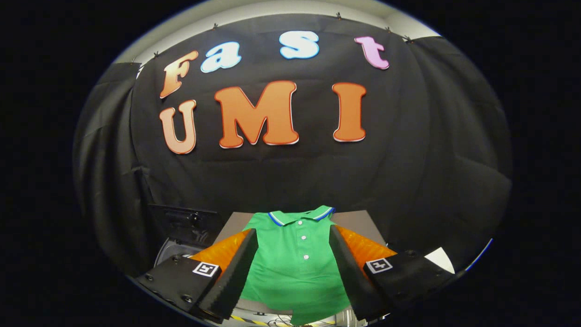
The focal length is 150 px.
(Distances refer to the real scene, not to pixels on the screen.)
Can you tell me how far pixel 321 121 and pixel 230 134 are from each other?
0.425 m

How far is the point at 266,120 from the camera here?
638mm

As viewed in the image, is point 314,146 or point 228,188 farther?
point 228,188

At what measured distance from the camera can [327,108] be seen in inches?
24.05

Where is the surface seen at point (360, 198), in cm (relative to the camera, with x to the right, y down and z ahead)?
(39.2, 22.1, 75.9)

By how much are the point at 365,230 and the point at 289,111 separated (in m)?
0.585

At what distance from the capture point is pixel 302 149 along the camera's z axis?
2.235 feet

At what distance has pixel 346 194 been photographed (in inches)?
29.74

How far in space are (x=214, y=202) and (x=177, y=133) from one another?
526mm

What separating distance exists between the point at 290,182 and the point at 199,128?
576mm

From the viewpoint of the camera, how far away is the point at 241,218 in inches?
15.17

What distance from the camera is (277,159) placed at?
705 mm

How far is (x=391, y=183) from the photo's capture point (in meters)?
0.714

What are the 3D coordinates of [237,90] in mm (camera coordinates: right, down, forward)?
(-248, -388, 589)

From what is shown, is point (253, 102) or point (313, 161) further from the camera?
point (313, 161)

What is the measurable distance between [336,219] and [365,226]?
0.083 m

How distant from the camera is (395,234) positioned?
85.3cm

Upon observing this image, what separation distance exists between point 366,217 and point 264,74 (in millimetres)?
752

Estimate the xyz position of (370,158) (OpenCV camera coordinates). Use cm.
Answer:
(39.9, -2.8, 67.8)

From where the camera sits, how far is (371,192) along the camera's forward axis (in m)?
0.743
